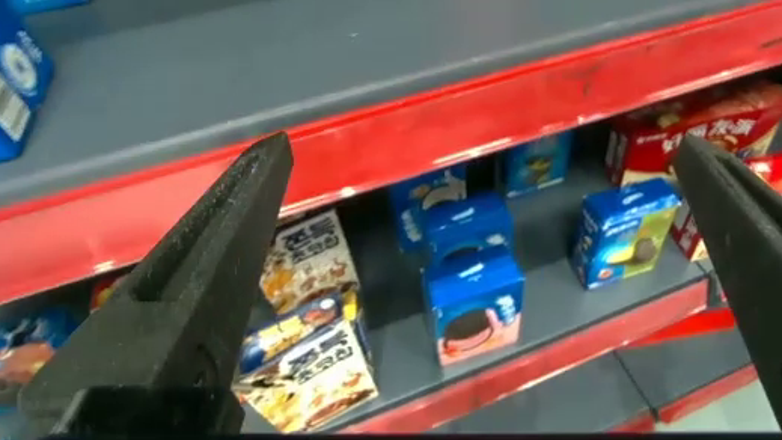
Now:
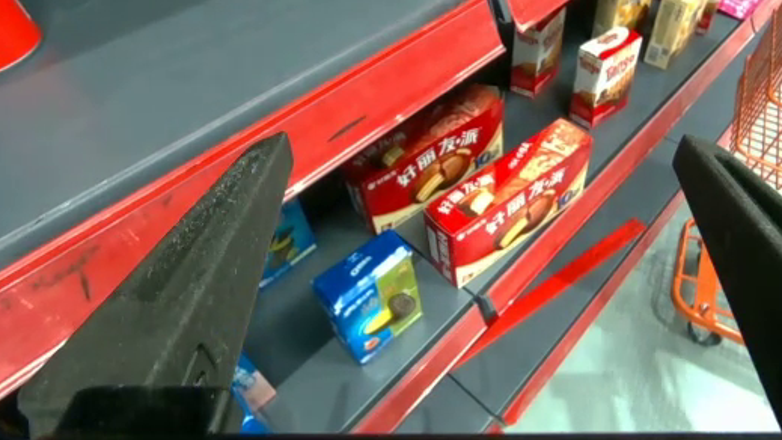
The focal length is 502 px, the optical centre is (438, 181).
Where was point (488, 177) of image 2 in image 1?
[764, 165]
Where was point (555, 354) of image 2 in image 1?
[727, 379]
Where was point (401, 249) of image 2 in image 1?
[672, 197]
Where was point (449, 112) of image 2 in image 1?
[732, 97]
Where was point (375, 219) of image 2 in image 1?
[627, 173]
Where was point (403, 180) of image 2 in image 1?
[667, 145]
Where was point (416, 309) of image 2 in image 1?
[651, 261]
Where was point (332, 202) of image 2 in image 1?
[584, 147]
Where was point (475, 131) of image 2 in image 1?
[751, 123]
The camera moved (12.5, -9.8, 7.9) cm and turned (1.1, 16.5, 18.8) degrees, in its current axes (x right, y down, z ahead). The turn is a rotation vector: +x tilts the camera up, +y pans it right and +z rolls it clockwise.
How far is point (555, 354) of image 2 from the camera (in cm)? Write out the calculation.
In image 1: (727, 379)
Lens distortion: small
With the camera's turn undone = (727, 379) rotated by (-1.1, -16.5, -18.8) degrees = (603, 295)
Disparity in y = 295 - 354 = -59 px
Pixels from centre = 295 - 181 = 114 px
Depth = (focal length * move down - pixels from centre * move ahead) / disparity = (502 * (-9.8) - 114 * 7.9) / (-59) = (-4919.6 - 900.6) / (-59) = -5820.2 / (-59) = 98.6 cm
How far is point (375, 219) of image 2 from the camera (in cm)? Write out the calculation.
In image 1: (627, 173)
Lens distortion: small
With the camera's turn undone = (627, 173) rotated by (-1.1, -16.5, -18.8) degrees = (466, 149)
Disparity in x = 466 - 375 = 91 px
Pixels from centre = 466 - 438 = 28 px
Depth = (focal length * move right - pixels from centre * move ahead) / disparity = (502 * 12.5 - 28 * 7.9) / 91 = (6275 - 221.2) / 91 = 6053.8 / 91 = 66.5 cm
